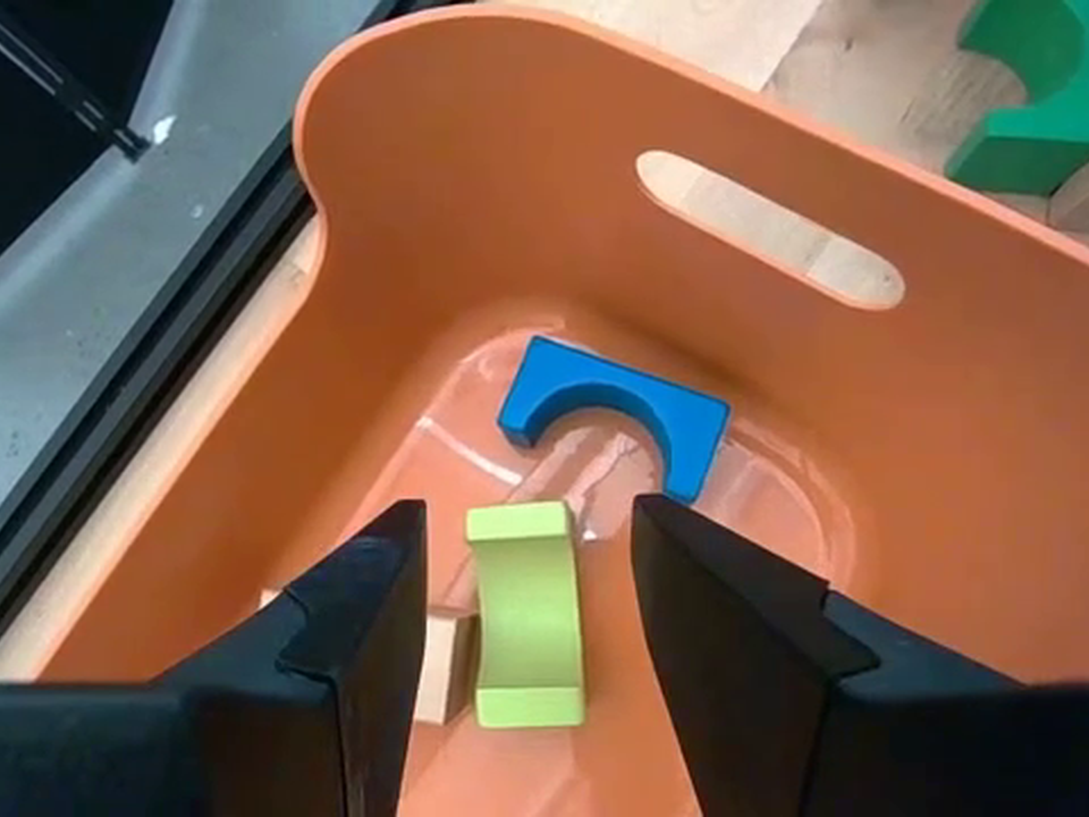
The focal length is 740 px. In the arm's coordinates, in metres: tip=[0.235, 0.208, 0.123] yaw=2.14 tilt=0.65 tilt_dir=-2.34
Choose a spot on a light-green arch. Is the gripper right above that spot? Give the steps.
Light-green arch: at (527, 613)
Spot straight below the gripper: (562, 583)
Gap right in the picture ≈ -0.010 m
Gap up in the picture ≈ -0.009 m
Picture right, in the arm's axes = (cos(yaw), sin(yaw)) = (cos(2.14), sin(2.14)) = (-0.539, 0.842)
Picture up, in the arm's axes = (-sin(yaw), cos(yaw)) = (-0.842, -0.539)
Move = gap right * picture right + gap up * picture up = -0.010 * (-0.539, 0.842) + (-0.009) * (-0.842, -0.539) = (0.013, -0.004) m
New position = tip + move = (0.235, 0.208) + (0.013, -0.004) = (0.248, 0.204) m
Length of the move = sqrt(0.013^2 + (-0.004)^2) = 0.014 m
Lined up (within 0.02 m)? 0.014 < 0.02, so yes
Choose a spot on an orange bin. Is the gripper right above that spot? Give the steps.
Orange bin: at (407, 250)
Spot straight below the gripper: (562, 583)
Gap right in the picture ≈ -0.037 m
Gap up in the picture ≈ 0.088 m
Picture right, in the arm's axes = (cos(yaw), sin(yaw)) = (cos(2.14), sin(2.14)) = (-0.539, 0.842)
Picture up, in the arm's axes = (-sin(yaw), cos(yaw)) = (-0.842, -0.539)
Move = gap right * picture right + gap up * picture up = -0.037 * (-0.539, 0.842) + 0.088 * (-0.842, -0.539) = (-0.054, -0.079) m
New position = tip + move = (0.235, 0.208) + (-0.054, -0.079) = (0.181, 0.129) m
Length of the move = sqrt((-0.054)^2 + (-0.079)^2) = 0.096 m
Lined up (within 0.02 m)? 0.096 >= 0.02, so no
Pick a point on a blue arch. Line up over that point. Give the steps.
Blue arch: at (627, 384)
Spot straight below the gripper: (562, 583)
Gap right in the picture ≈ 0.021 m
Gap up in the picture ≈ 0.053 m
Picture right, in the arm's axes = (cos(yaw), sin(yaw)) = (cos(2.14), sin(2.14)) = (-0.539, 0.842)
Picture up, in the arm's axes = (-sin(yaw), cos(yaw)) = (-0.842, -0.539)
Move = gap right * picture right + gap up * picture up = 0.021 * (-0.539, 0.842) + 0.053 * (-0.842, -0.539) = (-0.056, -0.011) m
New position = tip + move = (0.235, 0.208) + (-0.056, -0.011) = (0.179, 0.197) m
Length of the move = sqrt((-0.056)^2 + (-0.011)^2) = 0.057 m
Lined up before moving (within 0.02 m)? 0.057 >= 0.02, so no
